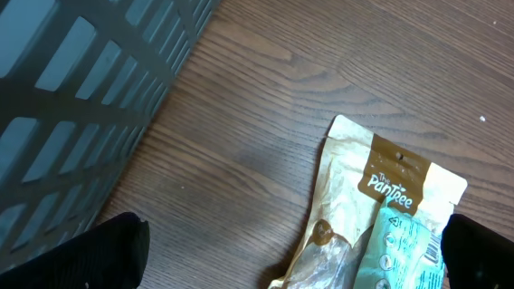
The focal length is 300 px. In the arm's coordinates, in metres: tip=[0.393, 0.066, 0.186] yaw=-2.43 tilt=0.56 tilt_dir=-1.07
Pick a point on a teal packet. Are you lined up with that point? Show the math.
Teal packet: at (402, 263)
Spot straight below the gripper: (257, 178)
Offset right in the image ≈ 0.122 m
Offset up in the image ≈ -0.067 m
Image right, in the arm's axes = (cos(yaw), sin(yaw)) = (cos(-2.43), sin(-2.43)) = (-0.757, -0.653)
Image up, in the arm's axes = (-sin(yaw), cos(yaw)) = (0.653, -0.757)
Move = offset right × image right + offset up × image up = 0.122 × (-0.757, -0.653) + (-0.067) × (0.653, -0.757) = (-0.136, -0.029) m
Goal = tip + move = (0.393, 0.066) + (-0.136, -0.029) = (0.257, 0.037) m
Distance to move = √((-0.136)² + (-0.029)²) = 0.139 m
Lined up (within 0.02 m)? 0.139 ≥ 0.02, so no
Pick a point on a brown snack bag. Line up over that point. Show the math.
Brown snack bag: at (371, 171)
Spot straight below the gripper: (257, 178)
Offset right in the image ≈ 0.107 m
Offset up in the image ≈ 0.009 m
Image right, in the arm's axes = (cos(yaw), sin(yaw)) = (cos(-2.43), sin(-2.43)) = (-0.757, -0.653)
Image up, in the arm's axes = (-sin(yaw), cos(yaw)) = (0.653, -0.757)
Move = offset right × image right + offset up × image up = 0.107 × (-0.757, -0.653) + 0.009 × (0.653, -0.757) = (-0.075, -0.077) m
Goal = tip + move = (0.393, 0.066) + (-0.075, -0.077) = (0.318, -0.011) m
Distance to move = √((-0.075)² + (-0.077)²) = 0.107 m
Lined up before moving (within 0.02 m)? 0.107 ≥ 0.02, so no
